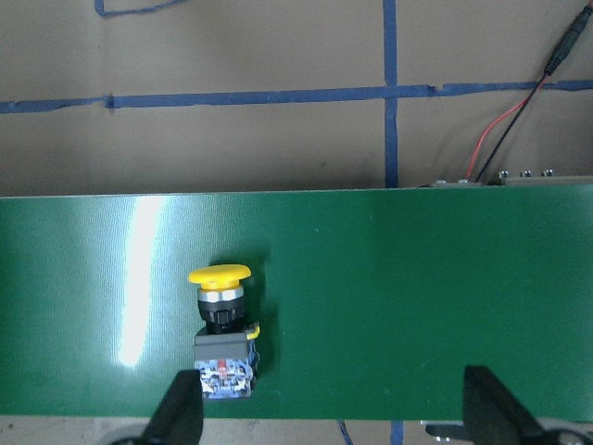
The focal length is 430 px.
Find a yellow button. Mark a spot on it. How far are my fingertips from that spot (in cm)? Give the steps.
Where the fingertips would meet: at (330, 377), depth ≈ 16.0 cm
Yellow button: at (223, 277), depth ≈ 26.5 cm
Forward = object depth − fingertip depth = 26.5 − 16.0 = 10.5 cm
Right of the fingertips ≈ -5.8 cm
Down from the fingertips ≈ -2.4 cm
Straight-line distance = √(forward² + right² + down²) = √(10.5² + (-5.8)² + (-2.4)²) = 12.2 cm
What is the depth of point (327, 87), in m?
0.355
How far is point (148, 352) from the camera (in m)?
0.291
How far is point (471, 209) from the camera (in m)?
0.280
